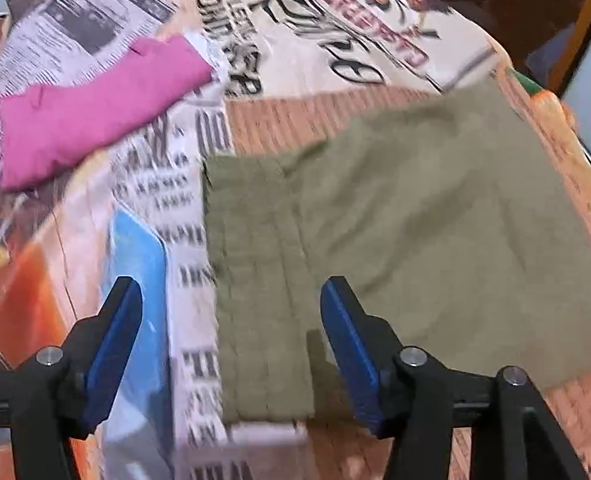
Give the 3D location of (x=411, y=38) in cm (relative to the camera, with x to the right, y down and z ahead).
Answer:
(18.0, -27.9, 45.6)

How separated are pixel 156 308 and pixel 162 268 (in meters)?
0.030

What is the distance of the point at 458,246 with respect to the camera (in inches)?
9.11

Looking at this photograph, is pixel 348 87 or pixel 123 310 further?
pixel 348 87

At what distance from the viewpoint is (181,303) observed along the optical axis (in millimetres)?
212

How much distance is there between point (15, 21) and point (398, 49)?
64.1cm

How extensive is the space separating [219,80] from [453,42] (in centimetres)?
35.1

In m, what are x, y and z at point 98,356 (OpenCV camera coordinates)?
(-0.045, 0.029, 0.075)

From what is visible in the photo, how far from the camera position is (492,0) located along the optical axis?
5.665ft

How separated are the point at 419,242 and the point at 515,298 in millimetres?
77

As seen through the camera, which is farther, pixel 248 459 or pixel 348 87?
pixel 348 87

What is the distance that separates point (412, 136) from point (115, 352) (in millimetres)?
292

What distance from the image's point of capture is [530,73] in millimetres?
1460

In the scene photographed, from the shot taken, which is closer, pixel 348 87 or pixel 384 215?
pixel 384 215

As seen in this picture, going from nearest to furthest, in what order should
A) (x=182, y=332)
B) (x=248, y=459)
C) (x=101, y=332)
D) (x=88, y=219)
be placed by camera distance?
(x=101, y=332), (x=248, y=459), (x=182, y=332), (x=88, y=219)

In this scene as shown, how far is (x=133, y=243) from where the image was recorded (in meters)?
0.238

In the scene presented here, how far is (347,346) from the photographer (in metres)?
0.097

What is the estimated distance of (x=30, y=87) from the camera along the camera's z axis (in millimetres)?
348

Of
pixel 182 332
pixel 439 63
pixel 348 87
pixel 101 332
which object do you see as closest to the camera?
pixel 101 332

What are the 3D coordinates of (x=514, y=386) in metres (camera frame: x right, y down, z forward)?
(0.053, 0.036, 0.071)

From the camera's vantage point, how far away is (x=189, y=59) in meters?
0.341

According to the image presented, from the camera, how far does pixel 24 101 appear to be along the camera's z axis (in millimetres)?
338

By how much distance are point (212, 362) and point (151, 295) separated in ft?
0.201
